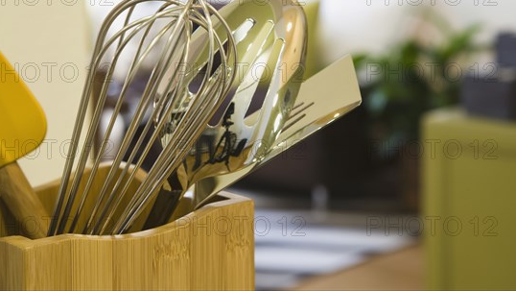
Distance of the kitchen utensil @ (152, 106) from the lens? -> 0.86 metres.
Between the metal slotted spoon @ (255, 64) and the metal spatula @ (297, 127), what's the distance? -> 0.05 metres.
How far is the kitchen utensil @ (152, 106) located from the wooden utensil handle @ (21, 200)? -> 0.11 metres.
